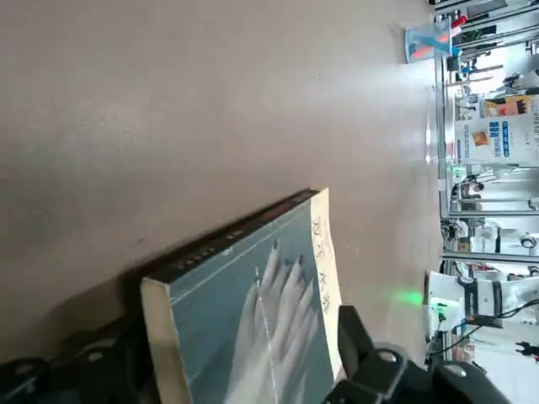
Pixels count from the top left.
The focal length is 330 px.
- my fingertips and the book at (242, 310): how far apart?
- 0.7 centimeters
